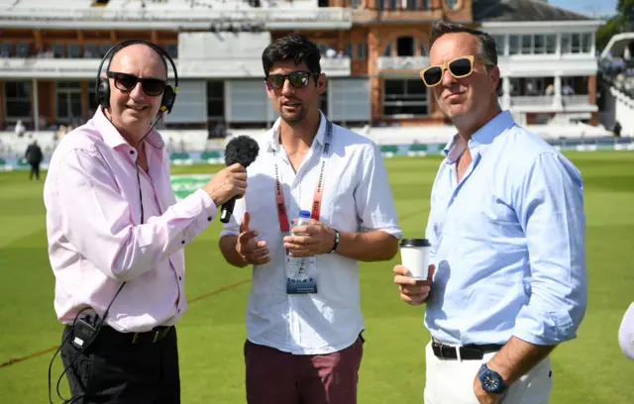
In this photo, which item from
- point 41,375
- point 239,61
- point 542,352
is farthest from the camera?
point 239,61

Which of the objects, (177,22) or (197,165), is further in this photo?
(177,22)

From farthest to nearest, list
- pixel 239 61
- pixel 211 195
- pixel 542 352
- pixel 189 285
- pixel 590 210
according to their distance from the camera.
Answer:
pixel 239 61 → pixel 590 210 → pixel 189 285 → pixel 211 195 → pixel 542 352

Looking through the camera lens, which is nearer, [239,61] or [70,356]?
[70,356]

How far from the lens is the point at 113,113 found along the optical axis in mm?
3693

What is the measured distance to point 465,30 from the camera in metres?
3.27

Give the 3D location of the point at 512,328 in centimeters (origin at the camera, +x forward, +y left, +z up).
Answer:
(301, -81, -52)

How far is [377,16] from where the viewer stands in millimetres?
58156

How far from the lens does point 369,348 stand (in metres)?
7.38

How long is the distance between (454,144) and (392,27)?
5709 centimetres

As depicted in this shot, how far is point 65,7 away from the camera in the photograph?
5759 centimetres

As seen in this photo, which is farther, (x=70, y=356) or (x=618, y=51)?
(x=618, y=51)

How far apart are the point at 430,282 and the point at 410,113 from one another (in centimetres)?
5710

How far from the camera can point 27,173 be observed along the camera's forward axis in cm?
3538

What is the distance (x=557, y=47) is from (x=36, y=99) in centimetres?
4154

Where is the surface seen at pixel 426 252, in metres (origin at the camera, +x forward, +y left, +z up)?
(3.14, -0.47, -0.22)

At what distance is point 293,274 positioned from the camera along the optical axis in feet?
12.9

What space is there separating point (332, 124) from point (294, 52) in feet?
1.61

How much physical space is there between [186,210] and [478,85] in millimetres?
1436

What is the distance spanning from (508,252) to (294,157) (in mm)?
1543

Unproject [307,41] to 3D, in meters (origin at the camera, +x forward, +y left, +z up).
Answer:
(4.10, 0.05, 0.91)

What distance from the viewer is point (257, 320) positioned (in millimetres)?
4000

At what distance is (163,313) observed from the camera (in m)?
3.56
